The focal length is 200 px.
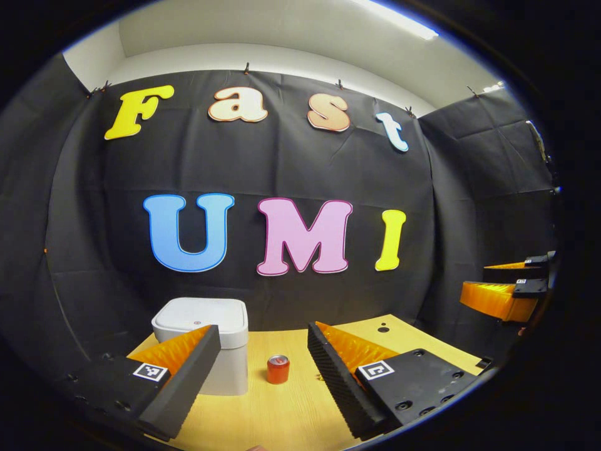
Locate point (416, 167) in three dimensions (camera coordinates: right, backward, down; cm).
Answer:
(61.7, -88.3, -33.8)

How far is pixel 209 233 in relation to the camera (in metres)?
0.63

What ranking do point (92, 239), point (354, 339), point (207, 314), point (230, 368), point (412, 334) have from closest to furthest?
point (354, 339)
point (230, 368)
point (207, 314)
point (92, 239)
point (412, 334)

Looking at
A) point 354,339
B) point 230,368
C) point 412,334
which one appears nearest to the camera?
point 354,339

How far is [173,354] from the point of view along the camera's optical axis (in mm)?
77

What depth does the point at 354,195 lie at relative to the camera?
773 mm

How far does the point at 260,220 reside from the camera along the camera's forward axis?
677 millimetres

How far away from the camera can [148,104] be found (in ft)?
1.74

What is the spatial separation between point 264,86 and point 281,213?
0.67 m

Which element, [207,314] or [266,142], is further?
[266,142]

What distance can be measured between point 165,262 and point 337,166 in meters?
0.77

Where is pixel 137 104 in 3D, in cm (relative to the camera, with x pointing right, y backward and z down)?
(-68.9, -51.2, -64.8)

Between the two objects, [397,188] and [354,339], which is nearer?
[354,339]

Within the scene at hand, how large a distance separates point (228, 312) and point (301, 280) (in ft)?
1.22

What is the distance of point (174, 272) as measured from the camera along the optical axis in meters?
0.60

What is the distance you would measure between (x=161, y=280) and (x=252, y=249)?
0.38 m

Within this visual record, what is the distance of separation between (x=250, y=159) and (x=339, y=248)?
0.50 meters

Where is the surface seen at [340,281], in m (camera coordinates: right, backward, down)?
(0.172, -0.781, 0.255)

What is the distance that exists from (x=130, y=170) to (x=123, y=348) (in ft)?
3.02

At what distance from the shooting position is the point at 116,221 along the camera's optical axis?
0.51 metres

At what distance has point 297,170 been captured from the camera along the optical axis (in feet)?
2.33

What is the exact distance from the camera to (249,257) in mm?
680

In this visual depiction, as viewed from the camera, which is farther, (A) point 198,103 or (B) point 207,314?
(A) point 198,103
